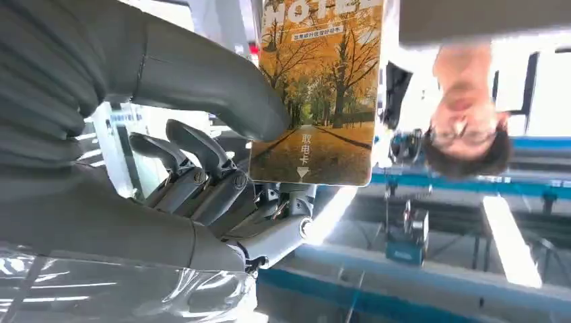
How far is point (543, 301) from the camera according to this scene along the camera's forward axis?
1.947m

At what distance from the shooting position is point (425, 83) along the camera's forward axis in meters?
1.800

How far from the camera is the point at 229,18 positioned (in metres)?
1.309

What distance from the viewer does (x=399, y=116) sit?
1.883 m

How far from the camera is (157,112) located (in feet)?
10.332

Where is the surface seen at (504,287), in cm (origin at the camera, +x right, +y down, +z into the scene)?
(155.0, 88.1, 204.3)

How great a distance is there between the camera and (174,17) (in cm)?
340.5

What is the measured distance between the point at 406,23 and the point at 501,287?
2.540 metres

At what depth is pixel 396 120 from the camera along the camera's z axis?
190.9 centimetres

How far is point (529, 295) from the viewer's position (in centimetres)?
198.3

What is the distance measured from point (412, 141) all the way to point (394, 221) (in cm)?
65.3

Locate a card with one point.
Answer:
(316, 94)

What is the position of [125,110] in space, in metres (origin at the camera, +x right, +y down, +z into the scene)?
(-1.717, -0.577, 3.103)
